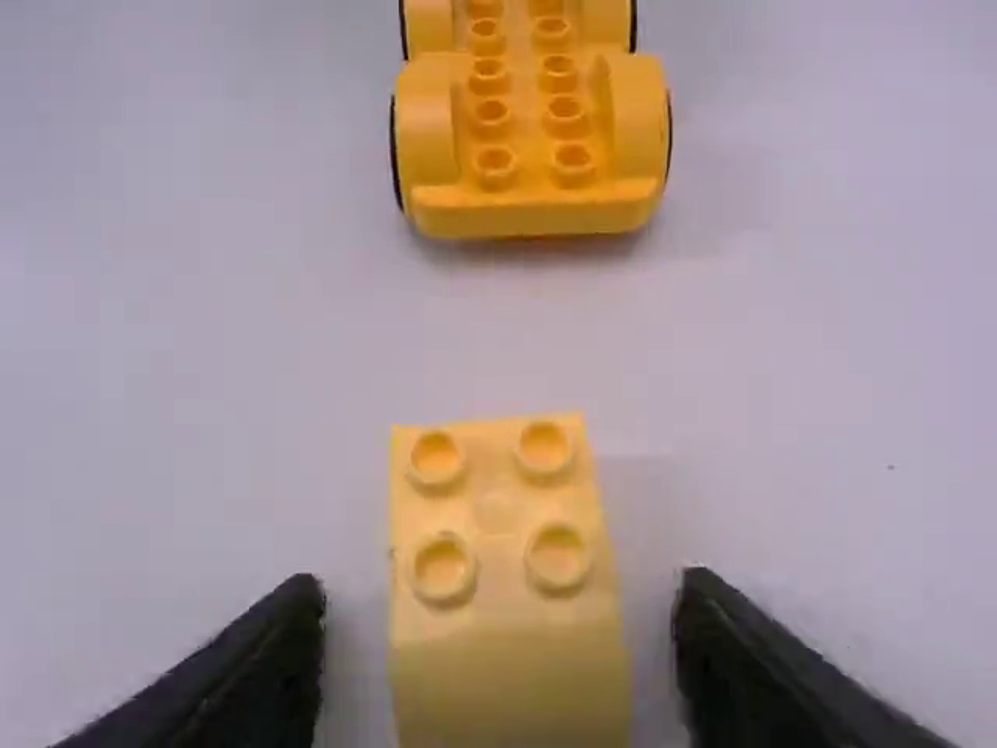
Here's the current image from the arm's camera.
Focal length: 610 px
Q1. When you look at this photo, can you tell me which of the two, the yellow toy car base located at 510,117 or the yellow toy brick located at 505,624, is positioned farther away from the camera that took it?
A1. the yellow toy car base

